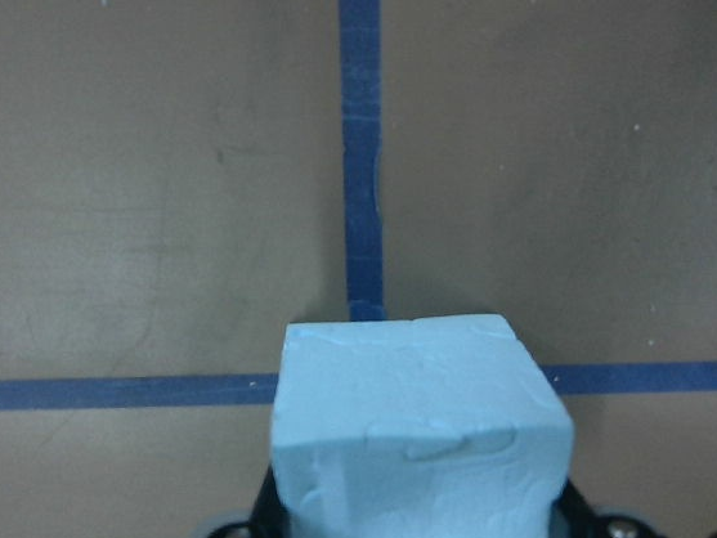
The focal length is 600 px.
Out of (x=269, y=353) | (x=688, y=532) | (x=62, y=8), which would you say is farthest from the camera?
(x=688, y=532)

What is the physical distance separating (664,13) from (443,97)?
0.058 m

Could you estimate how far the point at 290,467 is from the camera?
0.115 m

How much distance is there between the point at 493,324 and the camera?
16.2 centimetres

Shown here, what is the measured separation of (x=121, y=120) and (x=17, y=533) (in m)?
0.138

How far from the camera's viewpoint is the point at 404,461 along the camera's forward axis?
0.381 ft

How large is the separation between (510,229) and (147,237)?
98 mm

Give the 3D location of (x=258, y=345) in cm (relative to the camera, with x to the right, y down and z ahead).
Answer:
(-2.9, 2.2, 17.3)

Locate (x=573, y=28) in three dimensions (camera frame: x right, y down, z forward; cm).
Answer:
(5.3, -5.9, 14.6)

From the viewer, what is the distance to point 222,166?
0.156m

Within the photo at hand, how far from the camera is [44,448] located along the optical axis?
0.598ft

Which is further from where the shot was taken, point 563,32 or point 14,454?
point 14,454

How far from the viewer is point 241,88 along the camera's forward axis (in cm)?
14.9

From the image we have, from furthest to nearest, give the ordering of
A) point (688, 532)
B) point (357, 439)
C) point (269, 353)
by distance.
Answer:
point (688, 532) > point (269, 353) > point (357, 439)

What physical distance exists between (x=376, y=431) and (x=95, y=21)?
116 millimetres

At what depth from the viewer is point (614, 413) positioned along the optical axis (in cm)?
18.2

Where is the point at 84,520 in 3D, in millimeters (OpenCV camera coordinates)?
(-87, 80, 191)

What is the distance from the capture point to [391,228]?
6.38 inches

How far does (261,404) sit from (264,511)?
63mm

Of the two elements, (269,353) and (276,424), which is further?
(269,353)

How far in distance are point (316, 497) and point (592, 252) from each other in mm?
100

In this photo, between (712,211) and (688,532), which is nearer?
(712,211)

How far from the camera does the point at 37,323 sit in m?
0.169
